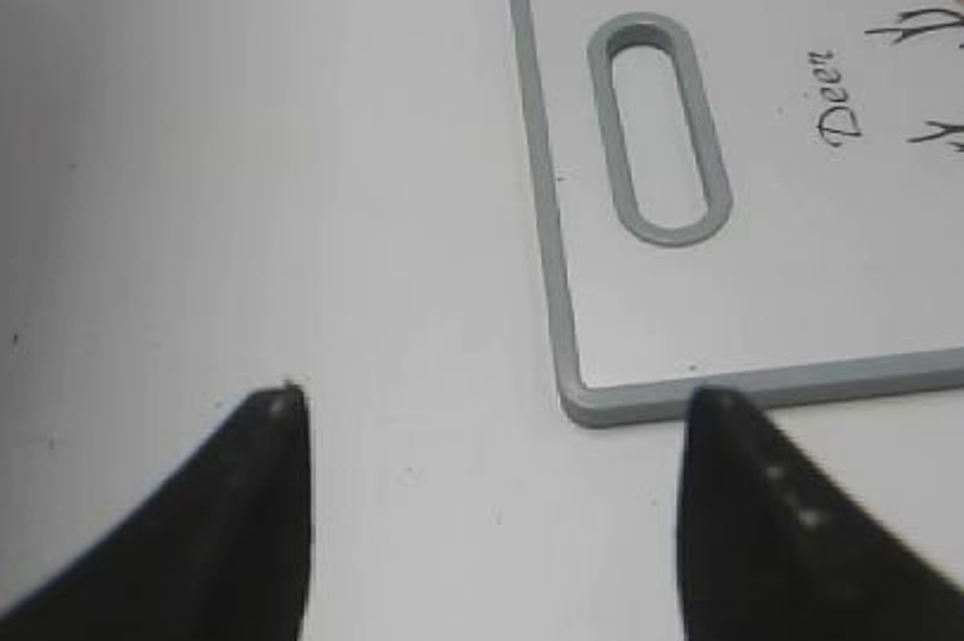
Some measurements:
Relative to my gripper, is the board at (656, 321) on the left or the right?
right
Tool tip moves 12 centimeters along its heading. Still short of the board at (656, 321) afterwards? Answer yes or no.
Yes.
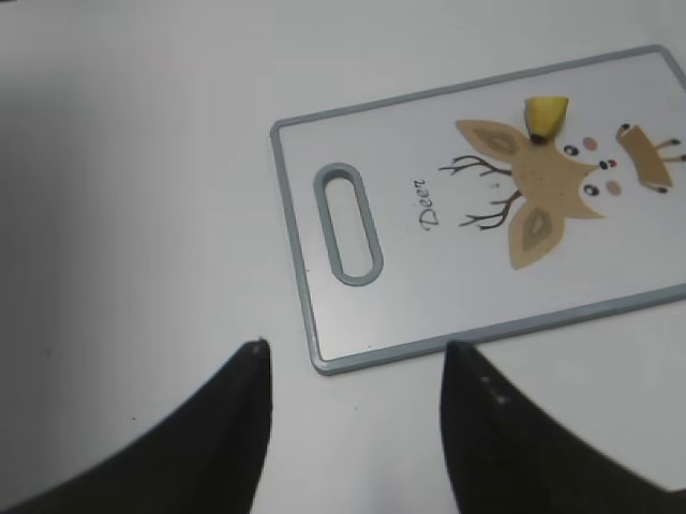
Tool tip moves 13 centimeters along its heading. Still short of the cutting board at (353, 289) afterwards? Answer yes or no.
Yes.
